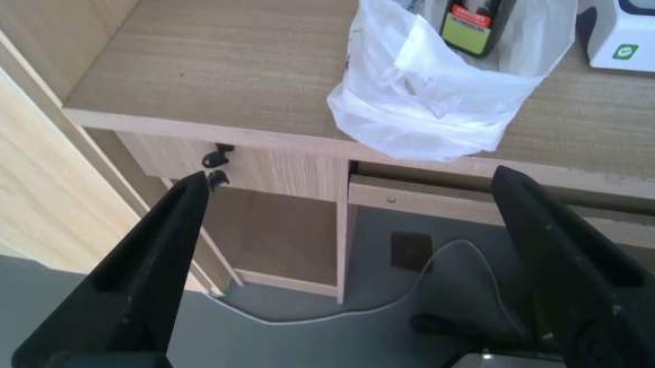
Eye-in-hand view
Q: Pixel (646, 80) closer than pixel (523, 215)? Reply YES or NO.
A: NO.
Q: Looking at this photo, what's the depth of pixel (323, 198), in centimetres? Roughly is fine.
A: 44
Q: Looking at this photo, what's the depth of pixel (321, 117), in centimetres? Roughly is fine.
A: 35
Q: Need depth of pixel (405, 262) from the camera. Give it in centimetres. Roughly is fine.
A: 91
